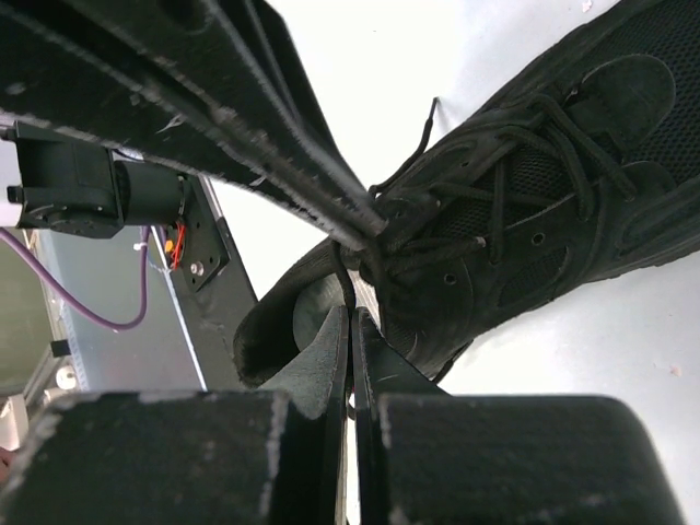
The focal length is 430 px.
Question: Which sits closer to the camera, pixel <630, 24> or pixel <151, 351>, in this frame?
Answer: pixel <630, 24>

Question: What is the distance between the camera and pixel <218, 279>? A rough figure will do.
Answer: 16 inches

Question: Depth estimate for pixel <384, 261>, please. A rough figure will do.
Answer: 6 inches

Question: how far is pixel <634, 287> from pixel <218, 279> in real life
A rough figure will do.
Answer: 13 inches

Question: Identify the one closer to the camera: pixel <479, 163> or pixel <137, 69>.
Answer: pixel <137, 69>

Question: How far does pixel <630, 24> sit from pixel <137, 69>? A rough figure will do.
Answer: 6 inches

Question: Kindly provide the distance between pixel <479, 163> and pixel <151, 351>. A rough figure will do.
Answer: 19 inches

